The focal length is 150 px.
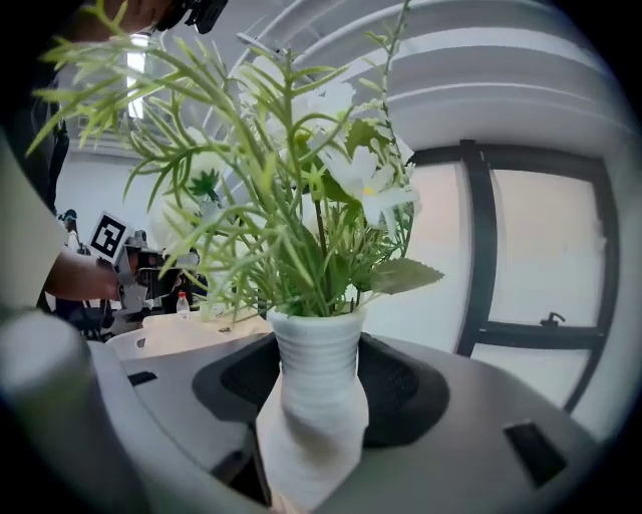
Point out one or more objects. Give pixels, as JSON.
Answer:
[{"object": "ribbed white vase", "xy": [315, 393]}]

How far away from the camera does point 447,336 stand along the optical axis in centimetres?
56.2

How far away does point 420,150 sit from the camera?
1.994ft

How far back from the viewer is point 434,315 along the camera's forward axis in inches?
24.22

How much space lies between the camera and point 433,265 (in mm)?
635

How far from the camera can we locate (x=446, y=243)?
23.52 inches

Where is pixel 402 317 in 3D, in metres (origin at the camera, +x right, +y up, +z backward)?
(0.434, -0.298, -0.714)

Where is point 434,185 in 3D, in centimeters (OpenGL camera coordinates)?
(59.0, 39.0, -62.4)

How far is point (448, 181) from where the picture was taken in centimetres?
57.6

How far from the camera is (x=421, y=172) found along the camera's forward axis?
66.1 cm

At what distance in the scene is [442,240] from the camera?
61.1cm

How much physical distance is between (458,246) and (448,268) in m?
0.115
